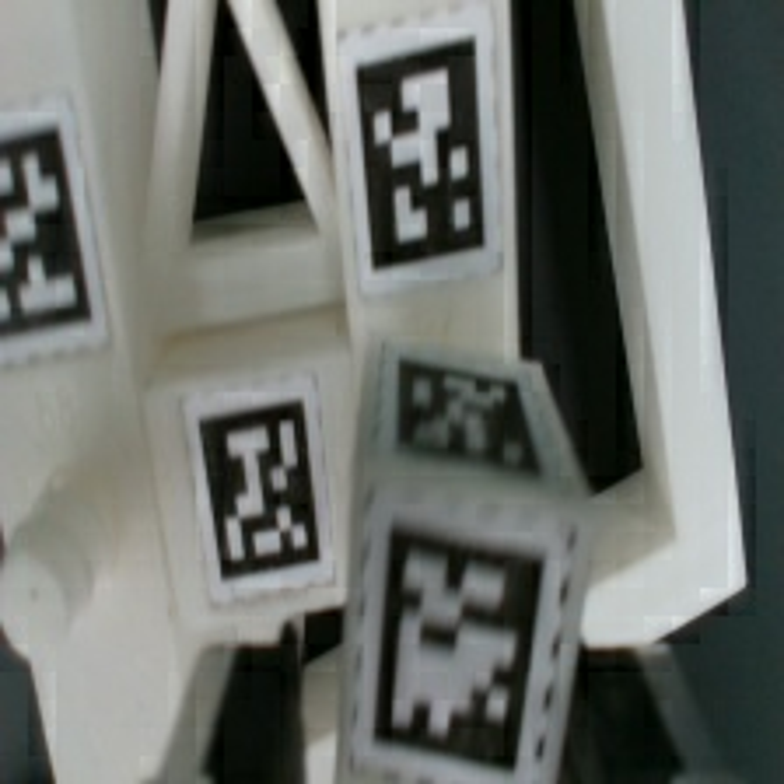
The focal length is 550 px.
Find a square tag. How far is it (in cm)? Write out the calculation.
Location: (418, 92)
Endpoints: (351, 154), (494, 142)
Apparent size = √((494 − 351)² + (154 − 142)²) = 144 px
Physical size ≈ 2.4 cm
Distance = focal length × physical size / apparent size = 550 × 2.4 / 144 = 9.2 cm
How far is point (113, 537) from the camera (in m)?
0.105
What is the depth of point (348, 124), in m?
0.092
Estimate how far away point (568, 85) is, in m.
0.186
